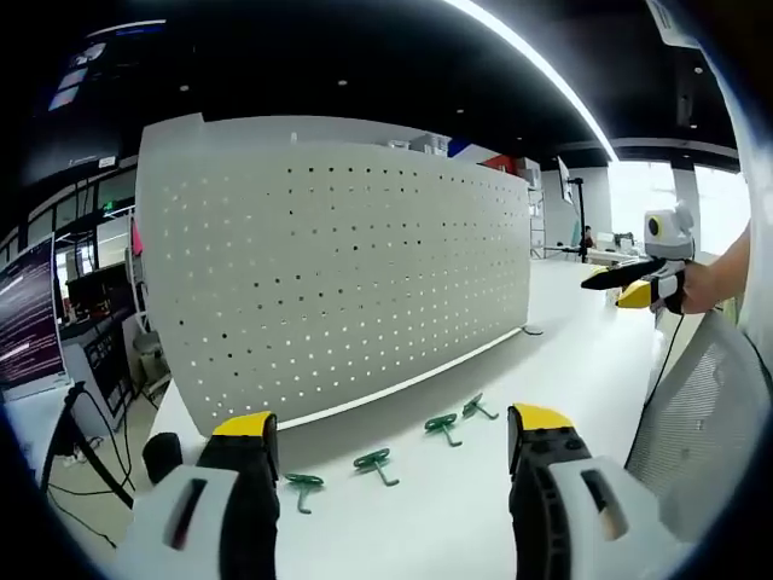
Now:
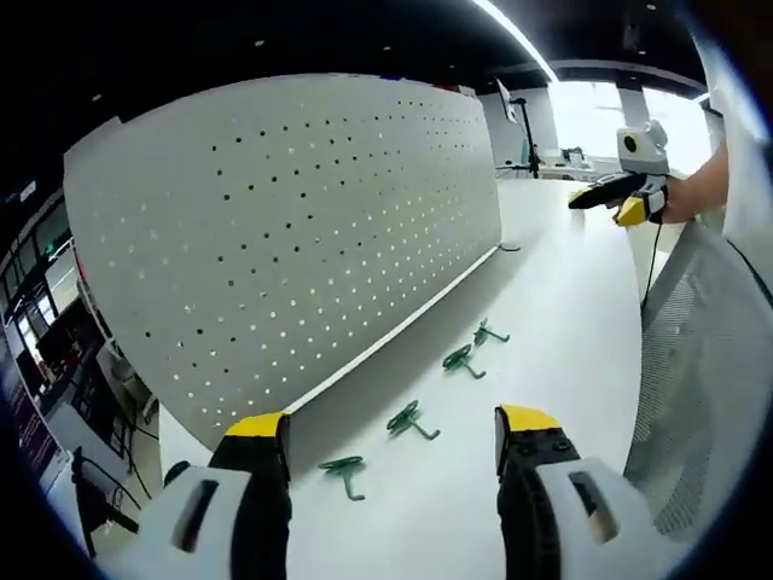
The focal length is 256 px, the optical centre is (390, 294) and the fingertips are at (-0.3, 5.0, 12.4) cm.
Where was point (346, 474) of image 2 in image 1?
[304, 490]
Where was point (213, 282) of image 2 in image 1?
[245, 300]
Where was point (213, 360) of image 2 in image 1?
[227, 362]
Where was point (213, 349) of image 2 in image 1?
[230, 353]
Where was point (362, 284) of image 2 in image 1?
[377, 338]
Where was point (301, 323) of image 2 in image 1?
[310, 357]
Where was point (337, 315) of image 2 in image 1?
[344, 360]
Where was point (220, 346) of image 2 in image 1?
[237, 352]
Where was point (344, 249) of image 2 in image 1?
[368, 303]
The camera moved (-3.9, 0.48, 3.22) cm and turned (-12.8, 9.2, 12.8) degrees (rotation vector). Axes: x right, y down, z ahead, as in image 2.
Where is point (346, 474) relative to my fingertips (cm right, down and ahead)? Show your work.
Match in image 1: (304, 490)
Lens distortion: too large to triangulate
Depth ≈ 20.0 cm
Right of the camera ≈ -4.2 cm
Down from the camera ≈ 17.4 cm
From the fingertips = (right, down, depth) − fingertips = (-4.2, 17.4, 20.0) − (-0.3, 5.0, 12.4) = (-3.9, 12.4, 7.6) cm
Would the fingertips close on that exact spot? no
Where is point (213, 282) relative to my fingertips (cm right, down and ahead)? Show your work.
Match in image 1: (245, 300)
Lens distortion: too large to triangulate
Depth ≈ 19.5 cm
Right of the camera ≈ -16.3 cm
Down from the camera ≈ -1.2 cm
From the fingertips = (right, down, depth) − fingertips = (-16.3, -1.2, 19.5) − (-0.3, 5.0, 12.4) = (-16.0, -6.2, 7.1) cm
Would the fingertips close on that exact spot? no
